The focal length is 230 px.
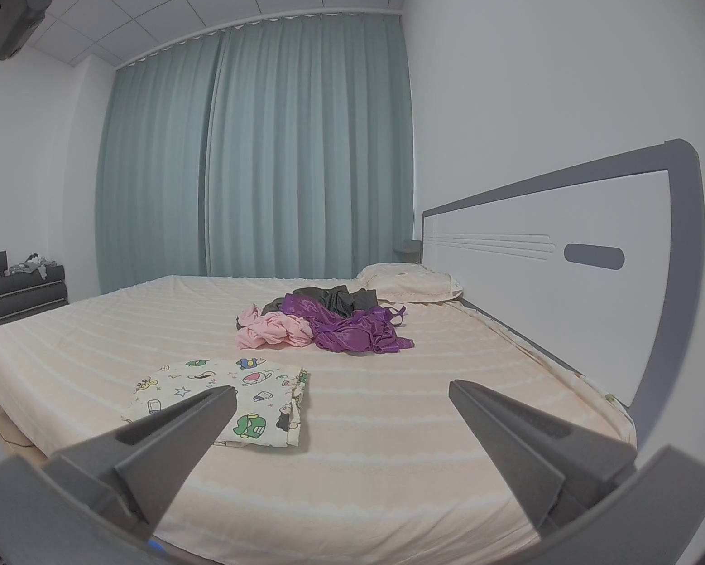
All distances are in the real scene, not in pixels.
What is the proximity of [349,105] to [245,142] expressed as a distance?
91.0 cm

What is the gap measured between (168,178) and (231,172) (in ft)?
2.175

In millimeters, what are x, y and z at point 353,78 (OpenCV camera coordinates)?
(35, -1714, 1576)

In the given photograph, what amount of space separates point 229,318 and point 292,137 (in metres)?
1.545

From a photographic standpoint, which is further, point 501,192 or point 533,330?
point 501,192

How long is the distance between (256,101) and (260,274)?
1.490 metres

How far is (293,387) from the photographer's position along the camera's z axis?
0.388 meters

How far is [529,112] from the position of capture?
0.479 meters

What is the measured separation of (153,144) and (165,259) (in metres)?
1.140

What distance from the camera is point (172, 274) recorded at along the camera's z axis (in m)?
1.779

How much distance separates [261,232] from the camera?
5.838 ft

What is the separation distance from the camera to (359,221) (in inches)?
72.21

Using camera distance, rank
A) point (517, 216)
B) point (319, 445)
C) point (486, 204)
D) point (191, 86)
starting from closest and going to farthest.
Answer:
point (319, 445), point (517, 216), point (486, 204), point (191, 86)

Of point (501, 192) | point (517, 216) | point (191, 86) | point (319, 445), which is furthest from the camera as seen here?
point (191, 86)

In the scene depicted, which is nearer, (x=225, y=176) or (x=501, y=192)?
(x=501, y=192)

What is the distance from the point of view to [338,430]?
336mm

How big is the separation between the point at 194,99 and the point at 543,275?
2.729 m

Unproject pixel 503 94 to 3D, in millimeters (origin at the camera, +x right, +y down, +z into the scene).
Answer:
(519, -615, 568)

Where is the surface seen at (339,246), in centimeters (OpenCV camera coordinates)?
(-10.1, -27.7, 182.7)

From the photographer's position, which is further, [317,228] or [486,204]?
[317,228]

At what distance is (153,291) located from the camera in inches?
42.84

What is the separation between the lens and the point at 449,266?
1.129 metres

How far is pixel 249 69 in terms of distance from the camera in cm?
149.3
